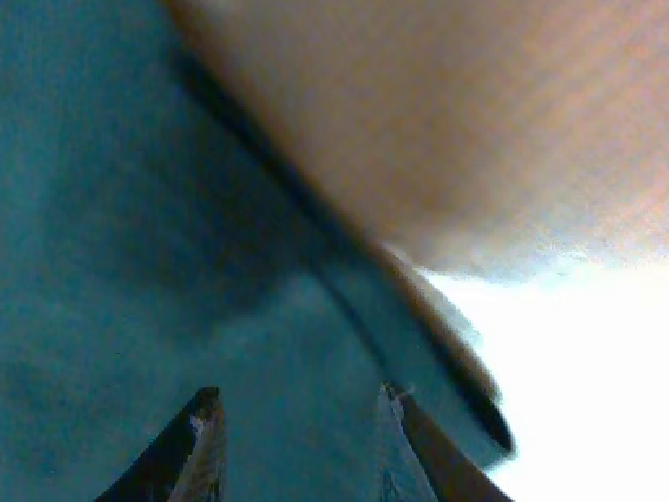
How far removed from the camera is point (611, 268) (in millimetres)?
119

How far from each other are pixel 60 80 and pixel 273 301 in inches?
3.33

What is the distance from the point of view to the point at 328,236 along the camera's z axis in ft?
0.434

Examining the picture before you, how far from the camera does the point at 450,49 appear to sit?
0.372 ft

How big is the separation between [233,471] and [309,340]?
5.0 cm

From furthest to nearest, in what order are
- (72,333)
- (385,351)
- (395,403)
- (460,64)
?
1. (72,333)
2. (385,351)
3. (460,64)
4. (395,403)

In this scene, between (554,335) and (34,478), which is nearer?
(554,335)

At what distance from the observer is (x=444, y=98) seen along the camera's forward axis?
0.381ft

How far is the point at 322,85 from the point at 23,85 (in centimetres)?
8.8

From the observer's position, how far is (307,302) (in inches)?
5.57

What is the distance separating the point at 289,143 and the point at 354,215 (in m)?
0.023

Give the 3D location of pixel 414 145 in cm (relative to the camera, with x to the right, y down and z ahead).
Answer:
(1.8, -2.4, 12.0)

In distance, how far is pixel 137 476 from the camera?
63 mm

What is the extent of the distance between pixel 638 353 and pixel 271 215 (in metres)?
0.091

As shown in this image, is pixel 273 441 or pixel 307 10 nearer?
pixel 307 10

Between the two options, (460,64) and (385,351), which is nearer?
(460,64)

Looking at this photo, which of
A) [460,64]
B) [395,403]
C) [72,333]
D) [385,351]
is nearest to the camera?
[395,403]

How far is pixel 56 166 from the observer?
14.7 centimetres

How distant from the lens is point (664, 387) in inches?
4.86

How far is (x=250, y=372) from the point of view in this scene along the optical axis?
0.501 feet

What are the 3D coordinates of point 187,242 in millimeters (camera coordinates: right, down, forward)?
(-42, -2, 148)

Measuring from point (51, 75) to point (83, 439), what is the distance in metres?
0.119

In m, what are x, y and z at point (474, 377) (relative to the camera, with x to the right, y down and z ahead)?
(0.034, 0.031, 0.131)
